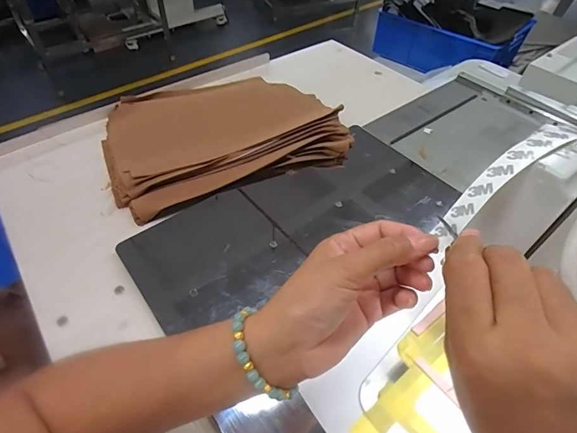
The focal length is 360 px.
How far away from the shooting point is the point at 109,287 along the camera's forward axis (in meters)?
0.436

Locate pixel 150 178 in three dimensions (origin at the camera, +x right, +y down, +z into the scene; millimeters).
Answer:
(-201, -54, 514)

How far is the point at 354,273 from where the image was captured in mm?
225

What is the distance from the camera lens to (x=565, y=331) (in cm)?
16.8

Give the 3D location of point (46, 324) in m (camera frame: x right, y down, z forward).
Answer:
(-0.280, 0.124, 0.401)

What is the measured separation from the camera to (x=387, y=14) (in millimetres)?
1411

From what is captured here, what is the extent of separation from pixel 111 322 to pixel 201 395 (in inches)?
8.26

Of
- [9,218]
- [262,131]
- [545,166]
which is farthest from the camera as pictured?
[262,131]

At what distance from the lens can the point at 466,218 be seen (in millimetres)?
232

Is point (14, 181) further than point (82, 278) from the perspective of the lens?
Yes

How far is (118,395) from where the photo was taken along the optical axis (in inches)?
9.97

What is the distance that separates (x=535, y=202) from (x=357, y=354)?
0.229 metres

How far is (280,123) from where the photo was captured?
2.254 feet

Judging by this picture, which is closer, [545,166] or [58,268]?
[545,166]

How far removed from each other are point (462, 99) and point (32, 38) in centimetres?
260.3

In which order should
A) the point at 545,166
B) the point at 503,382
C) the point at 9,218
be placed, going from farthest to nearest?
the point at 9,218 > the point at 545,166 > the point at 503,382

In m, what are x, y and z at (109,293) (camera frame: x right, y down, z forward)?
(-0.220, 0.094, 0.432)

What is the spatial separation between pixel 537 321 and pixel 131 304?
39.5cm

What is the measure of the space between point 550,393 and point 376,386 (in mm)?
231

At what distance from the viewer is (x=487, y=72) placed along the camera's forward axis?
3.487 feet

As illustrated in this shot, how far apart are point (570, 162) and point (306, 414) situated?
0.290 metres

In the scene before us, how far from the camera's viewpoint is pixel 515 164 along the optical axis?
0.228 meters

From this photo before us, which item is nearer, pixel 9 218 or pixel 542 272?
pixel 542 272
